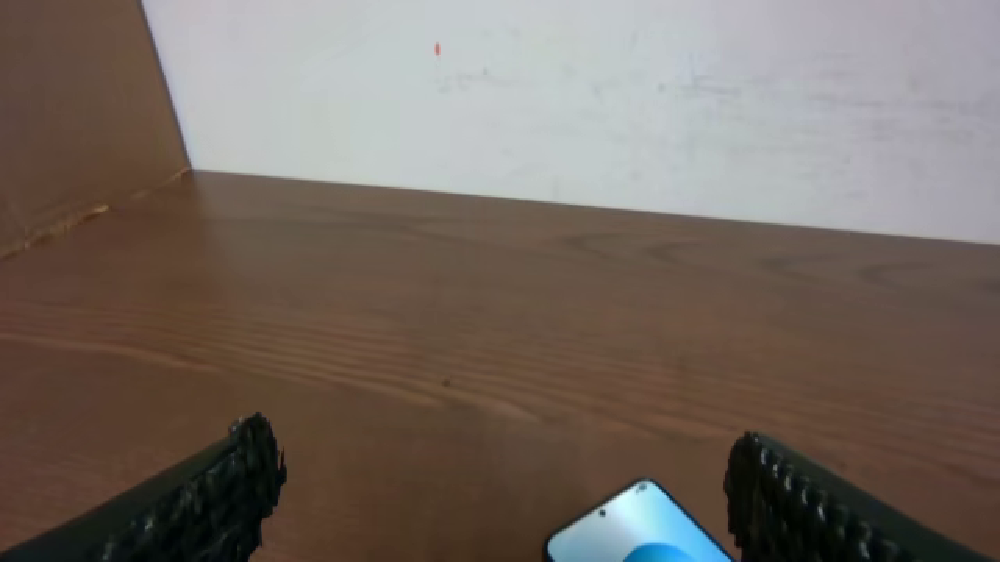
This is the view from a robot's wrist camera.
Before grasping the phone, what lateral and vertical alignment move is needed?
6.6 centimetres to the right, 14.8 centimetres down
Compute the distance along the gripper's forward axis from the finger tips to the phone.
9.9 centimetres
